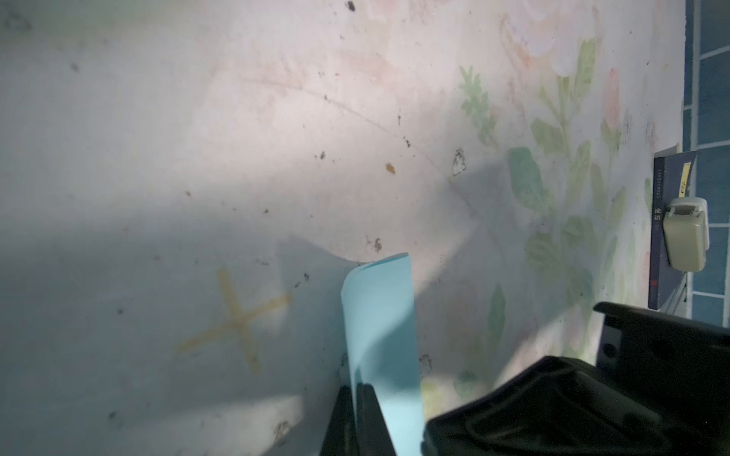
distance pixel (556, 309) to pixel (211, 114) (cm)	24.0
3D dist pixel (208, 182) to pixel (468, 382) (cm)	14.9
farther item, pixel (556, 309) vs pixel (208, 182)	pixel (556, 309)
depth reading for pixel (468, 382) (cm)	13.8
